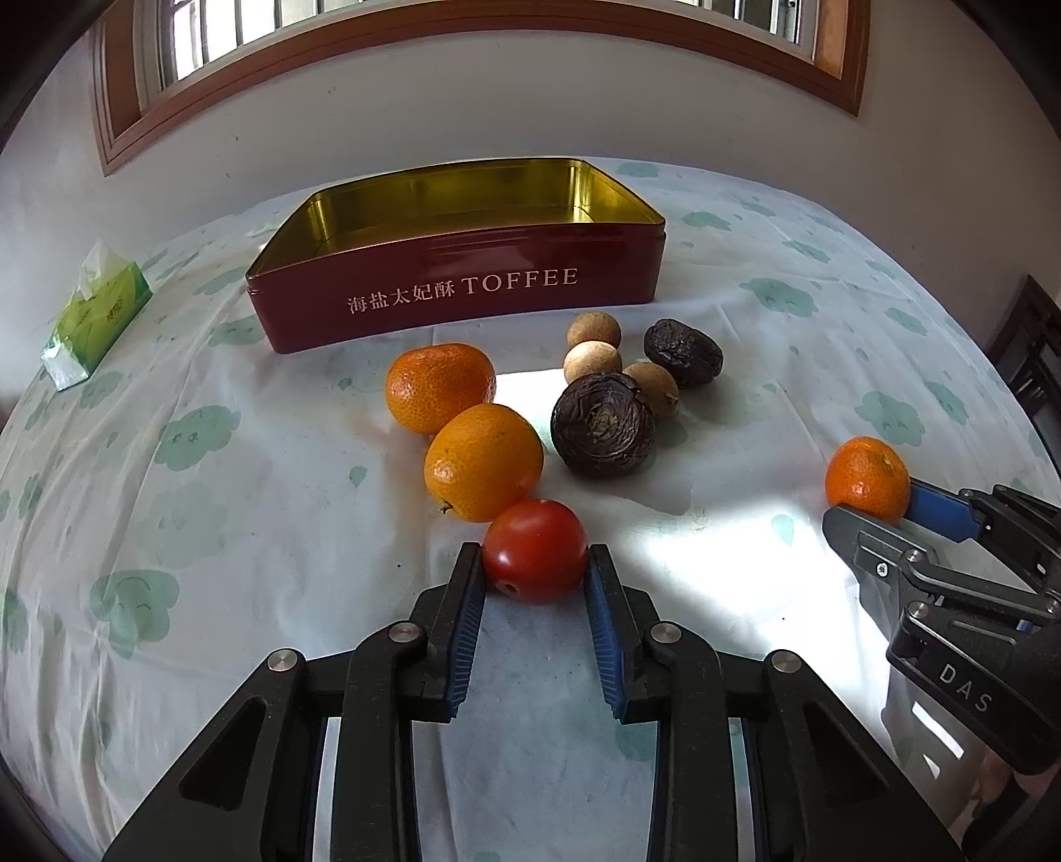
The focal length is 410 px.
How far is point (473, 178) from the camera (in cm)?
28.9
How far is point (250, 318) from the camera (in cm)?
22.4
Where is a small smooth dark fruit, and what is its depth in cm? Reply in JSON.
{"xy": [690, 354], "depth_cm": 16.0}
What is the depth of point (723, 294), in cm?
23.9
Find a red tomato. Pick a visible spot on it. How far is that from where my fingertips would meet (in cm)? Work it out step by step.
Where the fingertips would meet: at (533, 554), depth ≈ 13.1 cm
Red tomato: at (536, 549), depth ≈ 10.5 cm
Forward = object depth − fingertip depth = 10.5 − 13.1 = -2.6 cm
Right of the fingertips ≈ 0.1 cm
Down from the fingertips ≈ -0.8 cm
Total distance = √(forward² + right² + down²) = √((-2.6)² + 0.1² + (-0.8)²) = 2.7 cm
